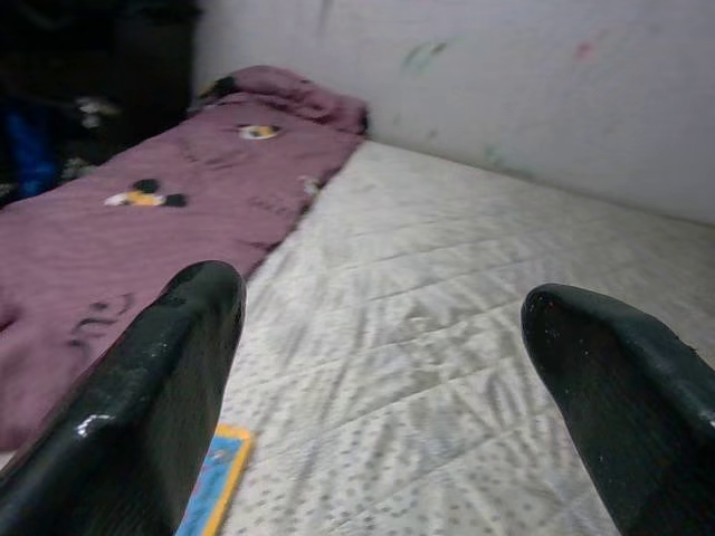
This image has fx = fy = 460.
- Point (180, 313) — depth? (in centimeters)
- About 7.4 cm.
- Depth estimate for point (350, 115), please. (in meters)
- About 1.310 m.
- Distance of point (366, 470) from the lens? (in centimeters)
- About 48.0 cm.
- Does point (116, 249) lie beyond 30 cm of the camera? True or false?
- True.
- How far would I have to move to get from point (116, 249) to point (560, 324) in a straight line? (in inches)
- About 28.8 in.
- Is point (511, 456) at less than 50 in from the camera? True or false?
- True.
